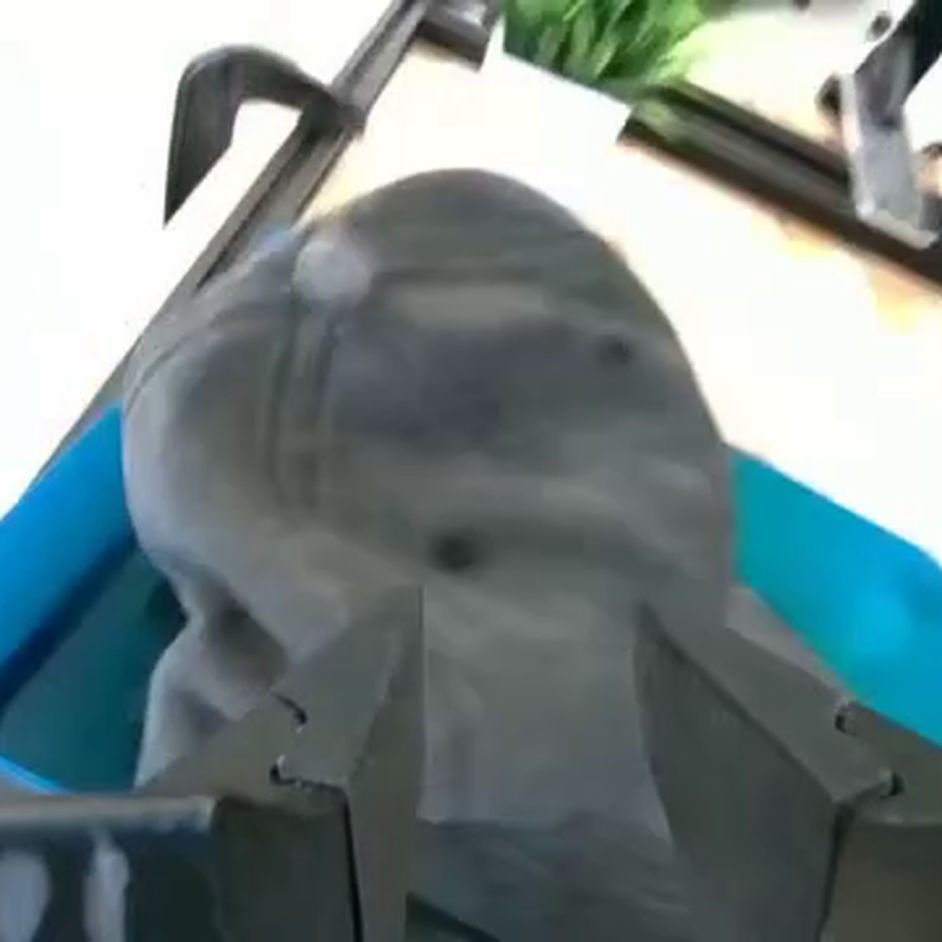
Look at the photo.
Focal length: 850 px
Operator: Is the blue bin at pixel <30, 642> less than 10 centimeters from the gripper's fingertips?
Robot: no
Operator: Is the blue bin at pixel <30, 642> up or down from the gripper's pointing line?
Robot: down
